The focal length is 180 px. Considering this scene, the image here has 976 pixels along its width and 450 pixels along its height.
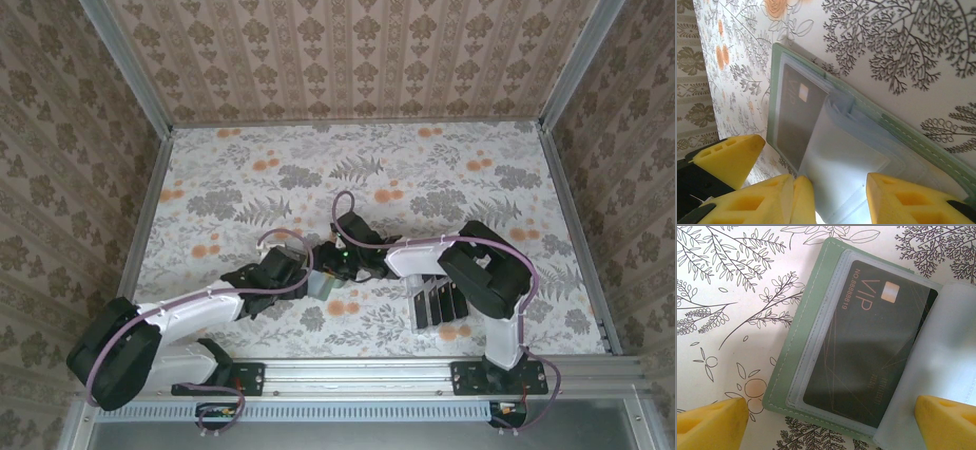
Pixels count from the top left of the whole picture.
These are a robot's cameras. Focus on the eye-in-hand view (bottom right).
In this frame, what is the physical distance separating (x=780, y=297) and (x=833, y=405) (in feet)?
0.23

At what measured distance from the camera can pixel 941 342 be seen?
96mm

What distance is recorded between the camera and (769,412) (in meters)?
0.10

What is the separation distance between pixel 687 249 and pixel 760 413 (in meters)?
0.11

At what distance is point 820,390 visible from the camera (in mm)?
97

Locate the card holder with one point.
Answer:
(803, 347)

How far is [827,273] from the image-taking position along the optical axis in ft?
0.34

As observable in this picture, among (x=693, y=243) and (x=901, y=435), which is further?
(x=693, y=243)

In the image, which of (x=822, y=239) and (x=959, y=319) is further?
(x=822, y=239)

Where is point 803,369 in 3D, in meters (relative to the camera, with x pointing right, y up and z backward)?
(-0.013, -0.017, -0.098)

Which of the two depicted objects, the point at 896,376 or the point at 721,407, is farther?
the point at 896,376

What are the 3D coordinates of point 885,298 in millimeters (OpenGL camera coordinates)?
(33, 22, -103)

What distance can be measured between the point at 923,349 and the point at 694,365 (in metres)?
0.13

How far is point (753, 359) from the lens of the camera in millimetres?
107

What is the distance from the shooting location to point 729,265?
0.372ft

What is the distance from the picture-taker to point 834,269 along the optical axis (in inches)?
4.03

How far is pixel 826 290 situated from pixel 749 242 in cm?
6.2

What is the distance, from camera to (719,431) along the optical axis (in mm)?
71
